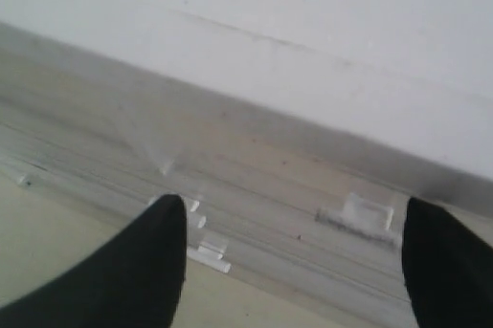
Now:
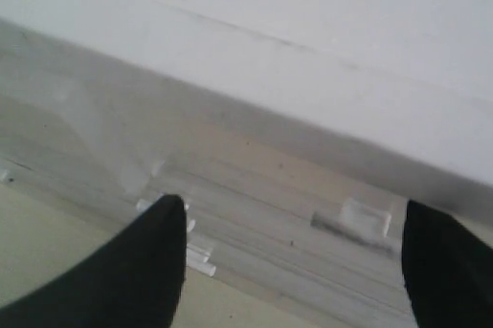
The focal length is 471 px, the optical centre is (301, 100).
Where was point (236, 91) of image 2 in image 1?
[235, 91]
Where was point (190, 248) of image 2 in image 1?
[203, 245]
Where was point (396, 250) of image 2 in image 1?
[398, 244]
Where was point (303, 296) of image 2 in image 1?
[316, 292]
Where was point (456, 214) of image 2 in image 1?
[451, 207]
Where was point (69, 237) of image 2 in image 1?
[87, 237]
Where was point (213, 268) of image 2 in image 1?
[228, 265]
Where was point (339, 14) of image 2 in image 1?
[335, 13]
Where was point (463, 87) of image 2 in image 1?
[457, 81]
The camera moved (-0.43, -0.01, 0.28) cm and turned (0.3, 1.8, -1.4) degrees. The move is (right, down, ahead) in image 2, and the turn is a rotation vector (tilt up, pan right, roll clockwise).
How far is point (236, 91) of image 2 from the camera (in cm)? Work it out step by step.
Same point in image 1: (235, 91)
Lens distortion: small
Corrected for the turn = (235, 91) rotated by (-0.3, -1.8, 1.4) degrees = (220, 92)
Disparity in x = 220 - 236 = -16 px
Pixels from centre = 220 - 301 = -81 px
Depth = (focal length · move right - pixels from centre · move ahead) / disparity = (471 · (-0.43) - (-81) · 0.28) / (-16) = (-202.53 - (-22.68)) / (-16) = -179.85 / (-16) = 11.2 cm
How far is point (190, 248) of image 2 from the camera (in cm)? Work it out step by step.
Same point in image 1: (203, 245)
Lens distortion: small
Corrected for the turn = (203, 245) rotated by (-0.3, -1.8, 1.4) degrees = (184, 246)
Disparity in x = 184 - 190 = -6 px, too small to triangulate
Depth ≈ 28.6 cm
